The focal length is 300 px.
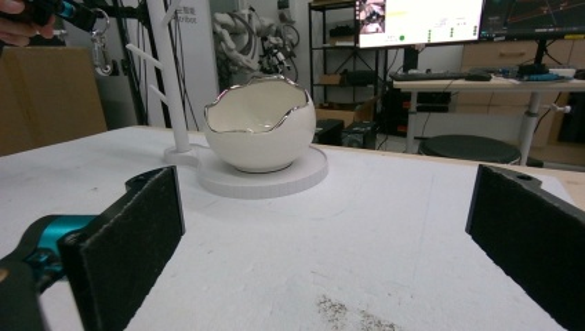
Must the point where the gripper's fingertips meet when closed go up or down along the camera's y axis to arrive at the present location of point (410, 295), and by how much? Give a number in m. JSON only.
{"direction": "down", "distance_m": 0.072}

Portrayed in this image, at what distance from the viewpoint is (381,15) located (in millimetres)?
1534

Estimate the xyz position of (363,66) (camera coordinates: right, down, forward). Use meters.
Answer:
(0.751, -1.037, 3.120)

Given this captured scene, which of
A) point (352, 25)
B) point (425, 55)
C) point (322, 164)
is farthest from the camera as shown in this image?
point (352, 25)

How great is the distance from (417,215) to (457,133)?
1.599m

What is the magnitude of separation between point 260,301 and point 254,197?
0.143 m

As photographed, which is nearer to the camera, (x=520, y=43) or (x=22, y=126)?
(x=22, y=126)

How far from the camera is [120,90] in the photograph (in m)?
2.201

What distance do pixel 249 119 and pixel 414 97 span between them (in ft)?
4.476

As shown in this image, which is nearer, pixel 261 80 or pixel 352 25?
pixel 261 80

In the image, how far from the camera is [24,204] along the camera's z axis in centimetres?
33.4

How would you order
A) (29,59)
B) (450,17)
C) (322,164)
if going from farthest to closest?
(29,59) > (450,17) > (322,164)

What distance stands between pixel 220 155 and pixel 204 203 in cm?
5.9

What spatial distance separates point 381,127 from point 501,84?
1646 mm

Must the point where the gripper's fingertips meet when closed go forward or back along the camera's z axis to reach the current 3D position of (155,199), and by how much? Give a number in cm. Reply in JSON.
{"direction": "back", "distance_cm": 3.4}

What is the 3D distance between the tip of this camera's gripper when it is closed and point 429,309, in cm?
12.2

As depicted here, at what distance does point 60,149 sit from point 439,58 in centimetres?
282.5

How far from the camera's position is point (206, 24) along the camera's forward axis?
7.650ft

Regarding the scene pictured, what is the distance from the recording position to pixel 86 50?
1.803 meters

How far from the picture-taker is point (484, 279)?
0.195 m

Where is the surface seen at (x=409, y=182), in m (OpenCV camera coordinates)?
(0.134, 0.019, 0.340)

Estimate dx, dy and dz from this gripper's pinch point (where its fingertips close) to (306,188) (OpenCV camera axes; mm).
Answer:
(8, 17, 224)

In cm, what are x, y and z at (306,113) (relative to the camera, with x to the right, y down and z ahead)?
(1.7, -5.7, 32.8)

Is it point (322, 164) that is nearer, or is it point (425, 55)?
point (322, 164)

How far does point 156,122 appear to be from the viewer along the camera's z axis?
1.781 metres

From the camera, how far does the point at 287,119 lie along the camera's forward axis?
31.0 cm

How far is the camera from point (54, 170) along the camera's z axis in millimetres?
439
